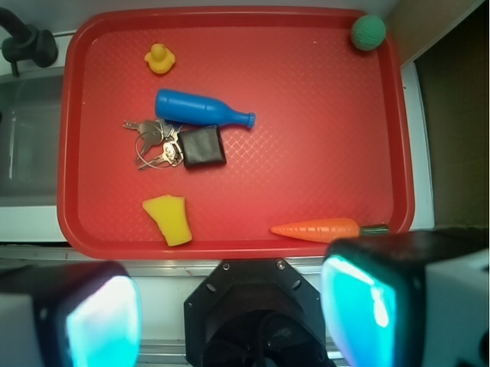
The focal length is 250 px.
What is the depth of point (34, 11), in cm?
28.5
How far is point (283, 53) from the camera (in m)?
0.318
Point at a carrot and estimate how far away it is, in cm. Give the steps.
Location: (318, 228)
Edge pixels: (277, 234), (387, 226)
Span in pixels = √((387 − 277)² + (234 − 226)²) = 110 px
Physical span ≈ 13.1 cm
Depth = focal length × physical span / span in pixels = 250 × 13.1 / 110 = 29.8 cm
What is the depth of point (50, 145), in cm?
31.1
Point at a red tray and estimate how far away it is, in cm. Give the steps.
Location: (321, 154)
Edge pixels: (60, 133), (407, 133)
Span in pixels = 407 − 60 = 347 px
Physical span ≈ 42.1 cm
Depth = focal length × physical span / span in pixels = 250 × 42.1 / 347 = 30.3 cm
